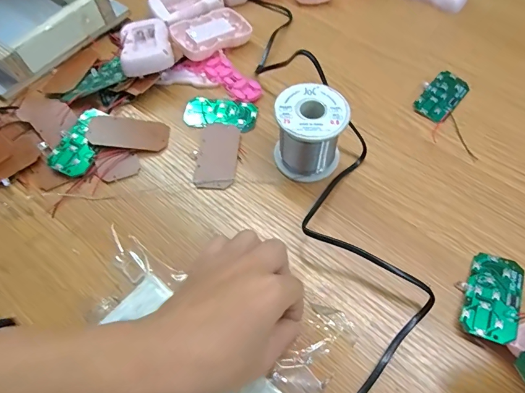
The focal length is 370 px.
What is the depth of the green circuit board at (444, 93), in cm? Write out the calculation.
Edge pixels: (456, 76), (424, 117)
Real span ≈ 5.6 cm
Span in the image = √((456 − 424)² + (117 − 76)²) = 52 px
Distance = focal length × real span ÷ span in the image = 370 × 5.6 ÷ 52 = 39.8 cm
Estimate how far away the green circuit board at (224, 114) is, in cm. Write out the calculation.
Edge pixels: (184, 111), (256, 118)
Real span ≈ 7.6 cm
Span in the image = √((256 − 184)² + (118 − 111)²) = 72 px
Distance = focal length × real span ÷ span in the image = 370 × 7.6 ÷ 72 = 39.1 cm
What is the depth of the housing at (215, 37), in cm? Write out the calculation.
Edge pixels: (173, 46), (248, 21)
Real span ≈ 9.1 cm
Span in the image = √((248 − 173)² + (46 − 21)²) = 79 px
Distance = focal length × real span ÷ span in the image = 370 × 9.1 ÷ 79 = 42.6 cm
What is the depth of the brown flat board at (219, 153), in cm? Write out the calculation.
Edge pixels: (221, 124), (212, 189)
Real span ≈ 6.3 cm
Span in the image = √((221 − 212)² + (189 − 124)²) = 66 px
Distance = focal length × real span ÷ span in the image = 370 × 6.3 ÷ 66 = 35.3 cm
